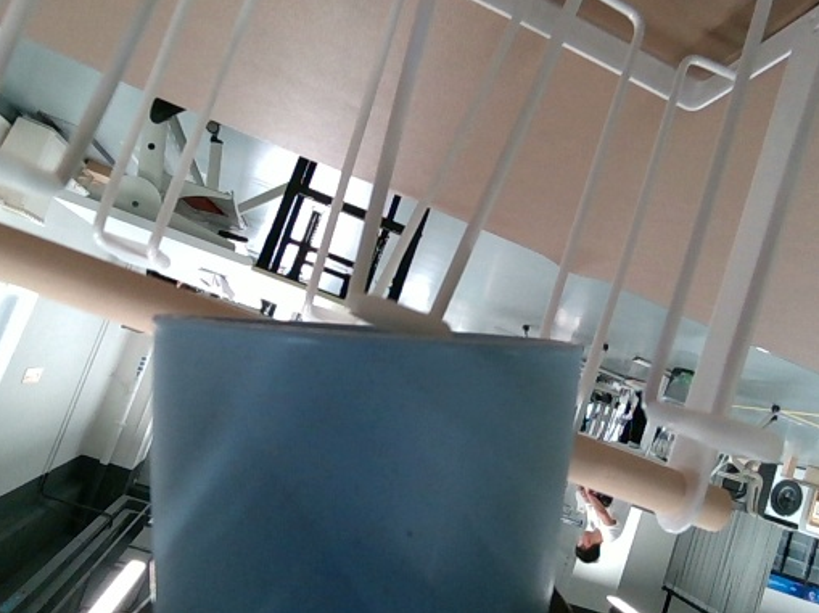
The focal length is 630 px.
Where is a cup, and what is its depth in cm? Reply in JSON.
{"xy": [354, 518], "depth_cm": 8.9}
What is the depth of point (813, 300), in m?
0.452
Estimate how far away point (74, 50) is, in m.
0.468
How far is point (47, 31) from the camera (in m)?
0.448
